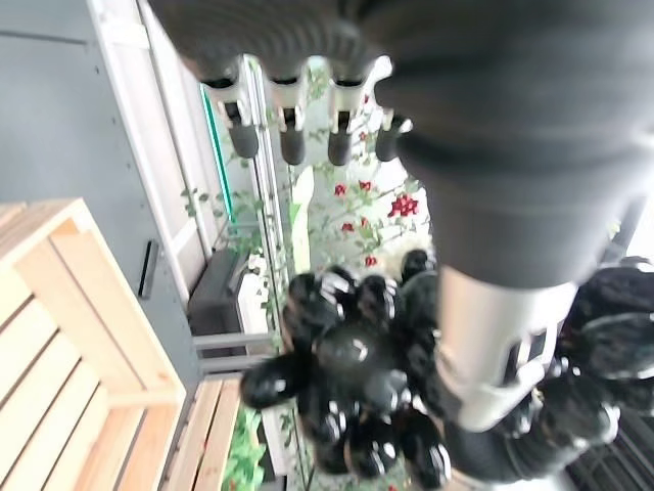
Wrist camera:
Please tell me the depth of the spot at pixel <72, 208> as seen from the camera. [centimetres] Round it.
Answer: About 35 cm from the camera.
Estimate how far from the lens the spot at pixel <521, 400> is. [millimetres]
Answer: It's about 145 mm away.
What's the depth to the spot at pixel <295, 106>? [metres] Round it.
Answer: It's roughly 0.15 m from the lens.
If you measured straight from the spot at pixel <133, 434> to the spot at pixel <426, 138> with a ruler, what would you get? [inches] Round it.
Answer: Around 24 in.
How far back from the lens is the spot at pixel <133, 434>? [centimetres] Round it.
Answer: Around 49 cm.
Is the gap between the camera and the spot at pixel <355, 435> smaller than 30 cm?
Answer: Yes
